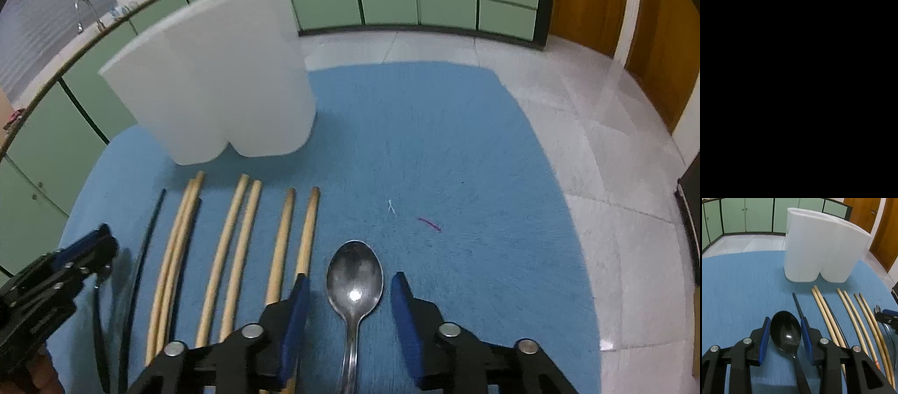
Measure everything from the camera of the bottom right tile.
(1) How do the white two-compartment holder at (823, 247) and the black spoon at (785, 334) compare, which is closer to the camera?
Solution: The black spoon
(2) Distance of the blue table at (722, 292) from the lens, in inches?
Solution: About 6.2 inches
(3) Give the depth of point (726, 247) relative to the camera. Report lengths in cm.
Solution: About 118.4 centimeters
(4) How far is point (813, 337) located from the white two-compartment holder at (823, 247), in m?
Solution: About 0.127 meters
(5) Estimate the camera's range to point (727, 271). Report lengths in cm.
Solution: About 19.2 centimeters
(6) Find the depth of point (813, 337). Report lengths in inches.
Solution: About 3.5 inches
